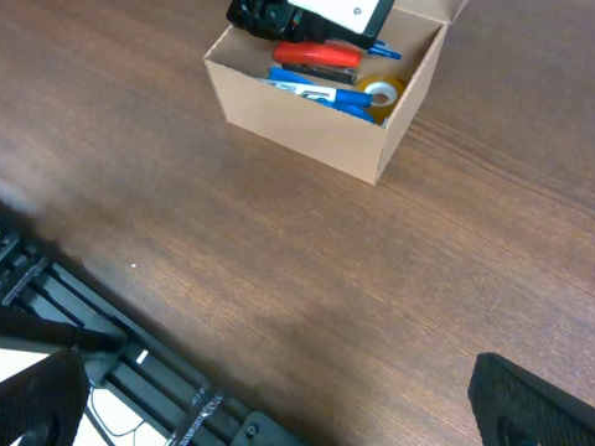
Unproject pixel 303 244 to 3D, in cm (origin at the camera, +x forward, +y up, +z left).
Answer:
(41.1, -2.2, -0.5)

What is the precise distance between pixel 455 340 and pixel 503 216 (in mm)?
135

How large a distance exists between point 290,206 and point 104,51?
357mm

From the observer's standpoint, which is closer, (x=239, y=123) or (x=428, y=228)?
(x=428, y=228)

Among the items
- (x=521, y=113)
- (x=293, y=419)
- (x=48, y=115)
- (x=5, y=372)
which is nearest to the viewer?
(x=293, y=419)

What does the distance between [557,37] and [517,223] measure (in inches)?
10.05

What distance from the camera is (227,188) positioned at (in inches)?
17.44

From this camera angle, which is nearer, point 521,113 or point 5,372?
point 5,372

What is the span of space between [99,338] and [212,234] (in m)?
0.14

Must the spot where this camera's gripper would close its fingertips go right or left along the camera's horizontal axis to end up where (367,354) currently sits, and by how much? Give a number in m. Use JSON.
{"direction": "right", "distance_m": 0.067}

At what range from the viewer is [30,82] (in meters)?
0.53

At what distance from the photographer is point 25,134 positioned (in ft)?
1.63

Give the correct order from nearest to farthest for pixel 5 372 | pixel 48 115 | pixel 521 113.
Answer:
pixel 5 372
pixel 521 113
pixel 48 115

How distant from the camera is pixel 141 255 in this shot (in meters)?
0.42

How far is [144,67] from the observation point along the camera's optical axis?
0.52 meters

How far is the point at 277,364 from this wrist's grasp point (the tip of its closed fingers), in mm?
291

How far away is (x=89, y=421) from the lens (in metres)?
0.36

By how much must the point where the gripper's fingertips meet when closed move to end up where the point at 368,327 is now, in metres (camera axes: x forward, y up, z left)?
(0.281, -0.063, -0.070)

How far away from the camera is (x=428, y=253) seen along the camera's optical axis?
39.8cm

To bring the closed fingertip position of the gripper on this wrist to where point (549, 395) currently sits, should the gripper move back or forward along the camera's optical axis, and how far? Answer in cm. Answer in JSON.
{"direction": "back", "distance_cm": 2.3}

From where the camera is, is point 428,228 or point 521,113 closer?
point 428,228

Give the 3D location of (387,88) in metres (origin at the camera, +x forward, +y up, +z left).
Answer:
(0.456, 0.151, -0.101)

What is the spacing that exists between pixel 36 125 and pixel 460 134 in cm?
51.8

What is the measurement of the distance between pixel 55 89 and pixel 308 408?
1.660ft

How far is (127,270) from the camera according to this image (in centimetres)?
41.5

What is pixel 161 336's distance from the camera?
1.267ft

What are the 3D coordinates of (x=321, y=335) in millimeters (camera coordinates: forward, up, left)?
(377, -105, -22)
